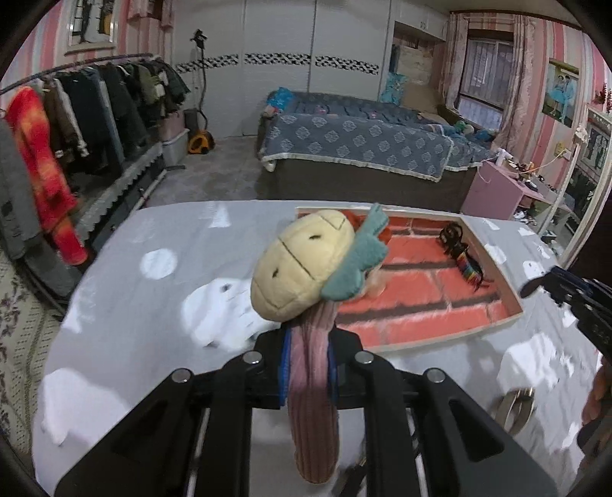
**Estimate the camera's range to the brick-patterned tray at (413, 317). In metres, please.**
0.270 m

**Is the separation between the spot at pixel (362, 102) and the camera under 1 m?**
no

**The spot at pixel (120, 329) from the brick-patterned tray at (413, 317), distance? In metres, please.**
0.373 m

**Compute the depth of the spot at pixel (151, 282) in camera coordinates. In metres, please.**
0.273 m

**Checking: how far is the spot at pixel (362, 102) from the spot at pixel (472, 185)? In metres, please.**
1.912 m

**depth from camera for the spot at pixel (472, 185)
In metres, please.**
1.604 m

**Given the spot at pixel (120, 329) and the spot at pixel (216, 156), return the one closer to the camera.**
the spot at pixel (120, 329)

